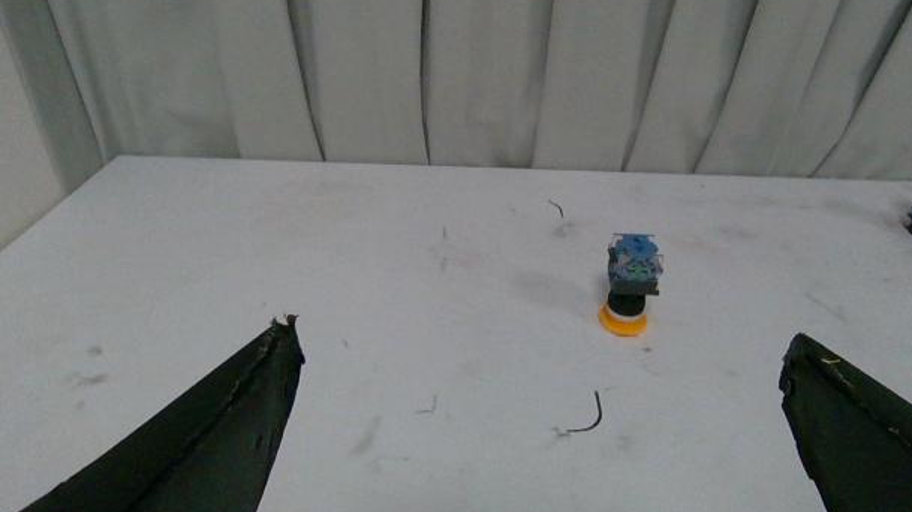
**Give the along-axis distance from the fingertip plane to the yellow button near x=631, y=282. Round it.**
28 cm

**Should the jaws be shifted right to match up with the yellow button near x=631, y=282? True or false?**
true

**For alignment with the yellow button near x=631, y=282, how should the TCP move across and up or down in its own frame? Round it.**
right: 10 cm, down: 20 cm

